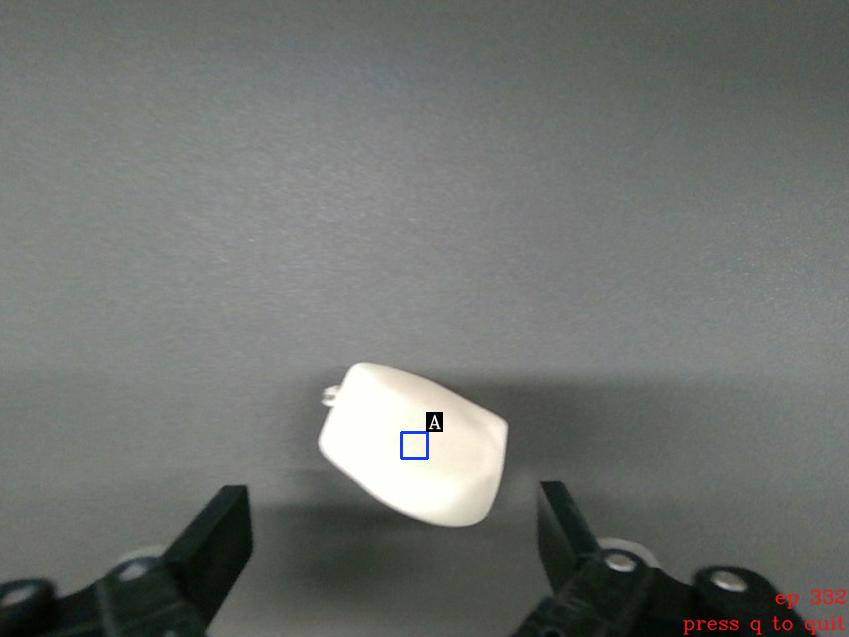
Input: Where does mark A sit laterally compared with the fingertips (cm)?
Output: Right by 0.6 cm
